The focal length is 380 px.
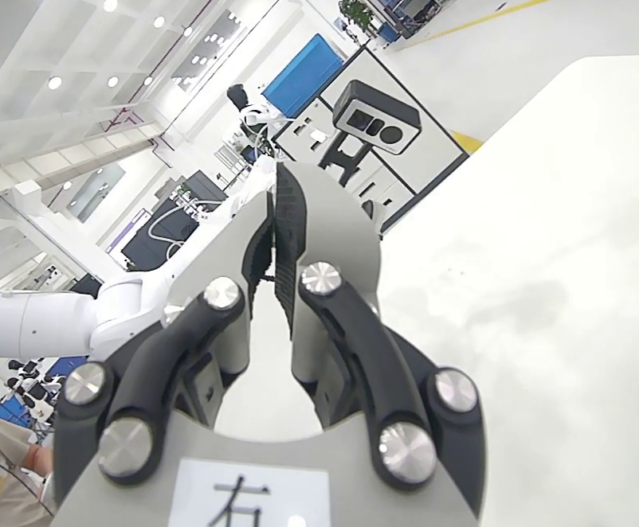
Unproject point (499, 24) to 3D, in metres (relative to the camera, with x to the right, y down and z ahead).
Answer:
(1.758, -2.260, 3.507)

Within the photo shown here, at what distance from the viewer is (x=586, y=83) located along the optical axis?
53.2cm

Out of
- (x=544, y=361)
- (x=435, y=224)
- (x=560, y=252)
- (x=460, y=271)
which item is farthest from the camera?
(x=435, y=224)

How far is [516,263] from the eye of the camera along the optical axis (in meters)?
0.446

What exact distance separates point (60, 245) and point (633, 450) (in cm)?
562.0

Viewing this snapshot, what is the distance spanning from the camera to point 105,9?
3883 millimetres

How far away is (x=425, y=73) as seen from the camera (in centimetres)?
434.3

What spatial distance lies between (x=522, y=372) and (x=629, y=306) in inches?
3.76

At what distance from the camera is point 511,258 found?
455 millimetres

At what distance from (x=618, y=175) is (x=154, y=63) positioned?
693.8 centimetres

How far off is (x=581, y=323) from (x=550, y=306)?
0.035 m

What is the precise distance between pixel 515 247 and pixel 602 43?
2348 millimetres

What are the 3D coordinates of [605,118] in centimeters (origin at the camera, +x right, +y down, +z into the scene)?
(33.6, -16.9, 46.3)

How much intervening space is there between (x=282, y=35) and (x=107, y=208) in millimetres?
4123

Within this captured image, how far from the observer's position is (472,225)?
55.0cm

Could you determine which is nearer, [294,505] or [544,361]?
[294,505]

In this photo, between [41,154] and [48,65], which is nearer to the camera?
[48,65]

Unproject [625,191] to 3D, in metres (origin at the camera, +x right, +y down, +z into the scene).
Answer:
(0.289, -0.068, 0.386)

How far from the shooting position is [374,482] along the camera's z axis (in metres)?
0.073

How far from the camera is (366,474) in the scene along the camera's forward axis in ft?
0.242

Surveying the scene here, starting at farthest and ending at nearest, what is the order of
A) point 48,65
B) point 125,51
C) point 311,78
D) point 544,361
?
point 125,51
point 48,65
point 311,78
point 544,361

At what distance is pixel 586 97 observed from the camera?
512 millimetres

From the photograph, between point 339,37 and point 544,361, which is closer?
point 544,361
